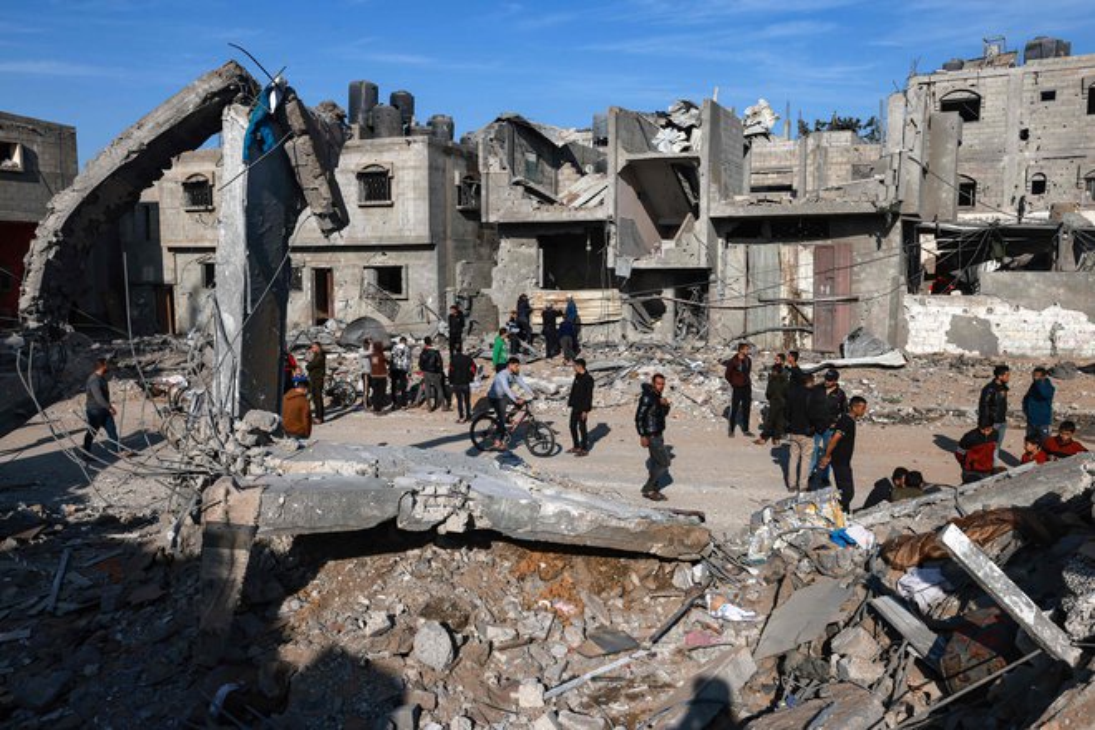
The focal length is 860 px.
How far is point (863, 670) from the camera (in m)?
6.316
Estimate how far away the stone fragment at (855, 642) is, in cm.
653.9
